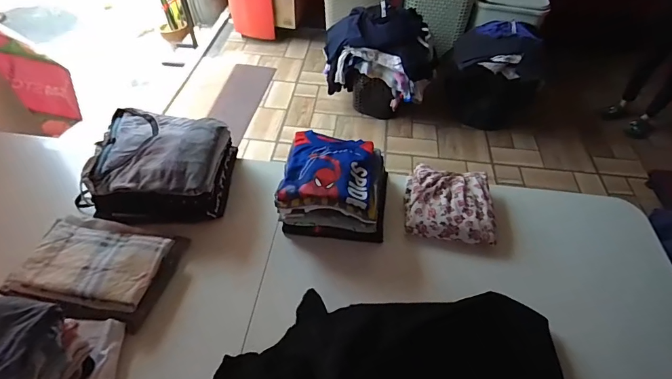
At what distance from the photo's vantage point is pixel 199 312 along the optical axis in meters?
0.785

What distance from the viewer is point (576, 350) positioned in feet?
3.096

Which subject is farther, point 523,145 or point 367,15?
point 523,145

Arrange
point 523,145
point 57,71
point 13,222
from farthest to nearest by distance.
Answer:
point 523,145, point 57,71, point 13,222

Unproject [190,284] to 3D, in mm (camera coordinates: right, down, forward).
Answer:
(-286, 190, 810)

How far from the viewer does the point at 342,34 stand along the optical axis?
2.041m

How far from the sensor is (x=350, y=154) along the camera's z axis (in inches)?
34.22

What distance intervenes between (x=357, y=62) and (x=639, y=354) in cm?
170.4

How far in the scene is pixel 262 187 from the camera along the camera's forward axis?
97.9 centimetres

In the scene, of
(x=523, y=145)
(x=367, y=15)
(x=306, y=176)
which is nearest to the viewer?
(x=306, y=176)

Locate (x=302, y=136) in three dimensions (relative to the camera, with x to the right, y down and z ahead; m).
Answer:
(-0.073, -0.121, 0.914)

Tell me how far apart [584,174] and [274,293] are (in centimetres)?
195.4

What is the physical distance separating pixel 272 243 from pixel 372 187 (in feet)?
0.829

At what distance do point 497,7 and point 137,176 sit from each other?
2.233 meters

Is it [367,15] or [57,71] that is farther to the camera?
[367,15]

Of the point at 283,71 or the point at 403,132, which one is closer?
the point at 403,132

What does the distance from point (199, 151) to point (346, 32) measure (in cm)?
141.8

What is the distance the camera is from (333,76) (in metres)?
2.202

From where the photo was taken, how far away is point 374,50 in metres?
2.021

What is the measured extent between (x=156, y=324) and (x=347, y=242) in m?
0.396

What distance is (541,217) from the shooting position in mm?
965

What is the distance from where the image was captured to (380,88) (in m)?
2.179

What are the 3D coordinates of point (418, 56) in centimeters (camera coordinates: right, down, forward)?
(43.5, -69.5, 206.4)
